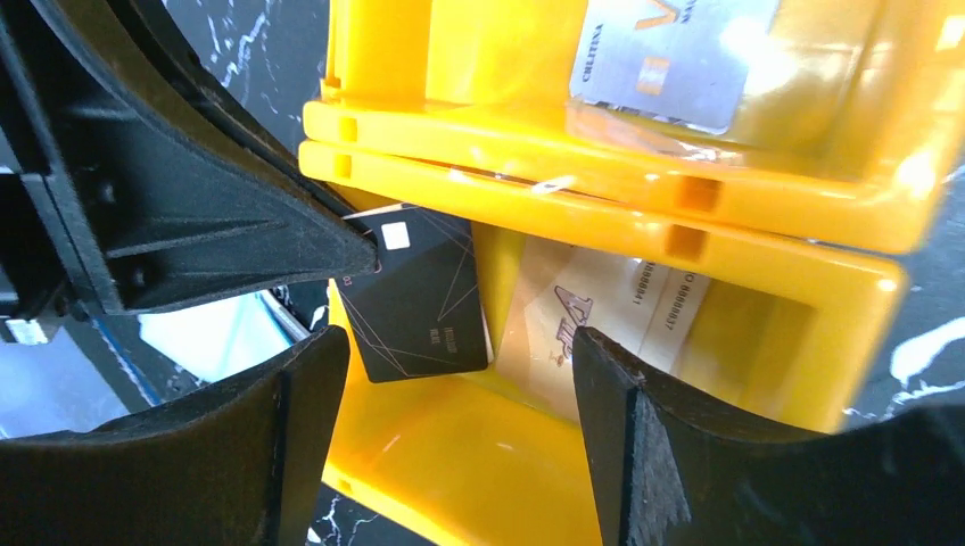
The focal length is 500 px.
Query: Would the silvery grey card at (671, 57) appear on the right or left if this photo were shown mirrored?
Result: Left.
Query: If the gripper's shell got scuffed by the tan card at (603, 307), which side, right or left in the camera's view, would the scuff least likely be on?
Result: Left.
Query: Suppose someone at the camera is told the silvery grey card at (671, 57) is leftward of the black card at (417, 296). Were they told the truth?
Result: No.
Query: Suppose the black card at (417, 296) is dragged straight away from the tan card at (603, 307). Which way does it move in the camera's view, left or right?
Result: Left.
Query: Treated as a south-up map, would the tan card at (603, 307) lie to the south of the silvery grey card at (671, 57)?
Result: No.
